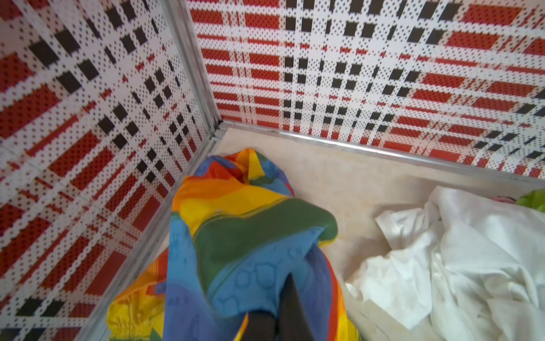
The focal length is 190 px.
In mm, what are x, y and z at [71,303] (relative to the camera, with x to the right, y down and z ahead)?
(-324, 199, 303)

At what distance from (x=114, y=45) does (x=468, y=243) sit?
0.598 m

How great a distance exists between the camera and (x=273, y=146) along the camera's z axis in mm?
508

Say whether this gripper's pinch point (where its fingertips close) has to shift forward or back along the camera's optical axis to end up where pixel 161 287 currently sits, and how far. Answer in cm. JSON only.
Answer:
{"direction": "forward", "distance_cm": 20.8}

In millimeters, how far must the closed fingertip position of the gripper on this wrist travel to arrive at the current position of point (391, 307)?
296

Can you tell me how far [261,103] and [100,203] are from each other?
15.51 inches

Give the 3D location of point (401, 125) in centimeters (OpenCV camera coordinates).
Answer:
(31.5, -10.2, 47.8)

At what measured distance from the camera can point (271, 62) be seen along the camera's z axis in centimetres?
43.1

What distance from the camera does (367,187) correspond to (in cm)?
43.6

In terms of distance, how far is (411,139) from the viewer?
50.0 centimetres

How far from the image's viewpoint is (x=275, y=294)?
7.4 centimetres

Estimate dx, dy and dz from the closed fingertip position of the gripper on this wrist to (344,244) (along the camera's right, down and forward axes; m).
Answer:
(0.134, 0.084, 0.272)

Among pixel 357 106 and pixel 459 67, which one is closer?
pixel 459 67

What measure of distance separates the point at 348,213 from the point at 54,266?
1.606 ft

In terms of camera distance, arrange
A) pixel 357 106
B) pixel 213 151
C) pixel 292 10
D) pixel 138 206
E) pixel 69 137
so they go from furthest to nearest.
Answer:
pixel 213 151 → pixel 357 106 → pixel 138 206 → pixel 292 10 → pixel 69 137

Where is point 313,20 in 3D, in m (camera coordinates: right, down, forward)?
(0.070, -0.255, 0.351)

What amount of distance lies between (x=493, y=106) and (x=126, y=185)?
742 millimetres

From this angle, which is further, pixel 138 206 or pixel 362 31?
pixel 138 206

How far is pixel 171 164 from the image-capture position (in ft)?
1.533

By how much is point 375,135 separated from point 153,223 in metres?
0.588

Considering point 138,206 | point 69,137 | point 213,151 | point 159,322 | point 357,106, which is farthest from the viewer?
point 213,151

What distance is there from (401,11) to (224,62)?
1.173ft

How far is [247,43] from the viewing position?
0.410 metres

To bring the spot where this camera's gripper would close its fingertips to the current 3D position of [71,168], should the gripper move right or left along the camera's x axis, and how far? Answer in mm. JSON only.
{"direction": "left", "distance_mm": 287}

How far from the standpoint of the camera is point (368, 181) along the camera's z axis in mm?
444

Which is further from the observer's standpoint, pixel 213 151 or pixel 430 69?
pixel 213 151

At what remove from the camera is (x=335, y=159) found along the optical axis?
481 millimetres
